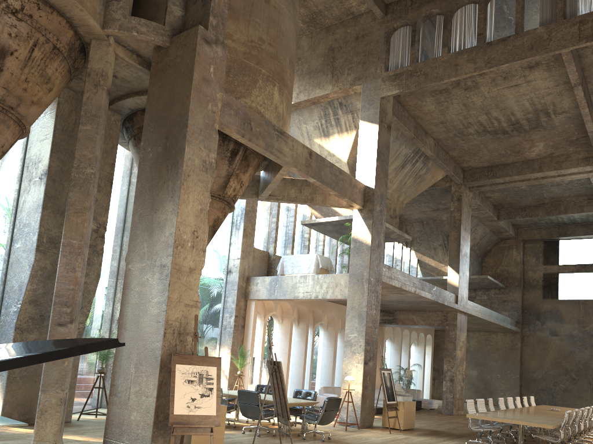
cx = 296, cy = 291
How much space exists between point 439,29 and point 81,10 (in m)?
9.60

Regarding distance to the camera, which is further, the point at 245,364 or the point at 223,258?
the point at 223,258

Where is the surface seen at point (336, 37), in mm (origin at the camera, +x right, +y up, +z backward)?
(1171, 7479, -15029)

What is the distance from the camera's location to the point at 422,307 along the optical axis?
19.0 m

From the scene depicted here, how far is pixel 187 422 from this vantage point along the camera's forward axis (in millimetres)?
6662

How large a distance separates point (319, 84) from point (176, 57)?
8070 mm

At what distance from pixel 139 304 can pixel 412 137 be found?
11.7 meters

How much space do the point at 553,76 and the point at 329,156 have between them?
21.3 feet

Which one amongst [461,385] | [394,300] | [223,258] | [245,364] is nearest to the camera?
[245,364]

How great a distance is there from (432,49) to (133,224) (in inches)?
567

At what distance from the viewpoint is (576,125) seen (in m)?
15.6

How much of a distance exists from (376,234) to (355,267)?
104 cm

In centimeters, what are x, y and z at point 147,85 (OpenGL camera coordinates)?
(-278, 385, -953)

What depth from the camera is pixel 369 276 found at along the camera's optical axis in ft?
43.1

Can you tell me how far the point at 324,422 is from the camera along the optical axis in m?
10.3

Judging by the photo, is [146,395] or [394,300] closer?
[146,395]

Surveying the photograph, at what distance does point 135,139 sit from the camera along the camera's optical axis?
10.7 metres

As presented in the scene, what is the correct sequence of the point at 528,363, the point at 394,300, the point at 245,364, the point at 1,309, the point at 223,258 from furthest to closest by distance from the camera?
the point at 223,258
the point at 528,363
the point at 394,300
the point at 245,364
the point at 1,309

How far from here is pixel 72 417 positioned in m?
10.6

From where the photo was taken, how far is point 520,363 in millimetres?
26077

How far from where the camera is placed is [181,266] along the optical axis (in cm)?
734

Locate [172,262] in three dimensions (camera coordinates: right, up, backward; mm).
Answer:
(-1759, 396, -7208)

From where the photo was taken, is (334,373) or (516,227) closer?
(334,373)
